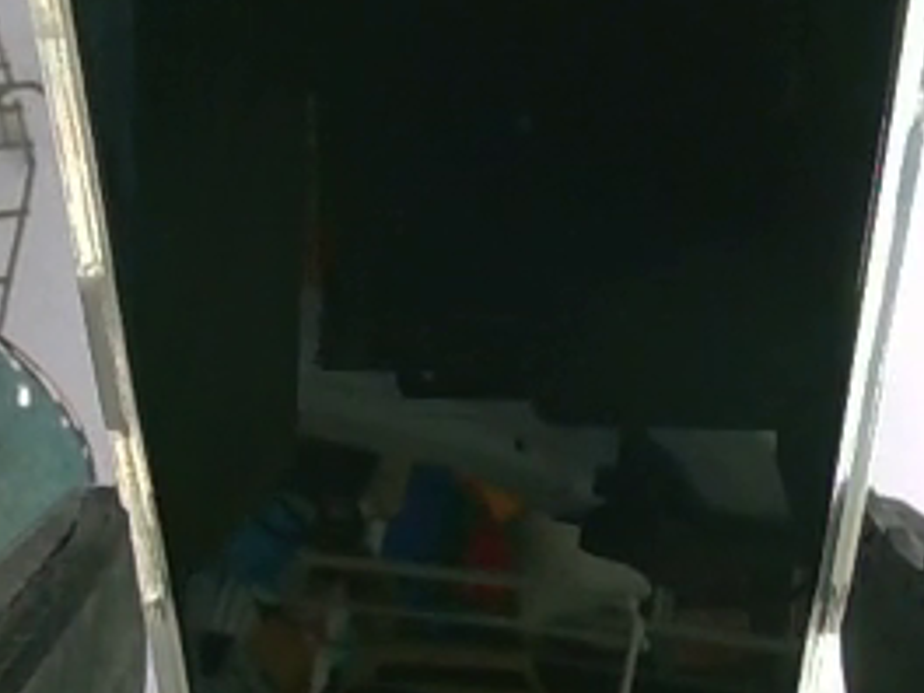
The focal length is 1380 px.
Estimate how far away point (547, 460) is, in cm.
14.3
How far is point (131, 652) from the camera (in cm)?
13.0
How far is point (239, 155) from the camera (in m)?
0.129
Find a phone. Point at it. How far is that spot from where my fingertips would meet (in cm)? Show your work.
Where the fingertips would meet: pixel (504, 508), depth: about 14.9 cm
Phone: pixel (488, 96), depth: about 12.6 cm
Ahead = object depth - fingertip depth = 12.6 - 14.9 = -2.3 cm
Right of the fingertips: about -0.1 cm
Down from the fingertips: about -4.0 cm
Straight-line distance = sqrt(ahead^2 + right^2 + down^2) = sqrt((-2.3)^2 + (-0.1)^2 + (-4.0)^2) = 4.6 cm
